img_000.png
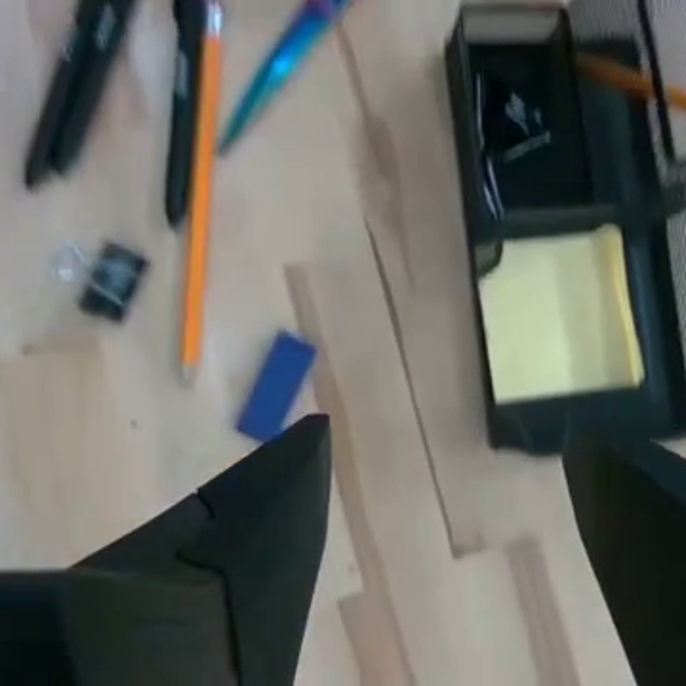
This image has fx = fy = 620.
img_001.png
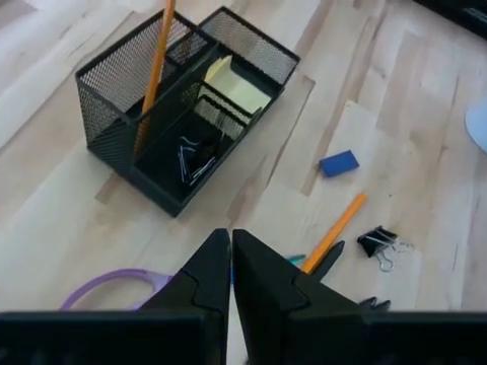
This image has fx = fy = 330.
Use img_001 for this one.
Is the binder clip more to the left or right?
right
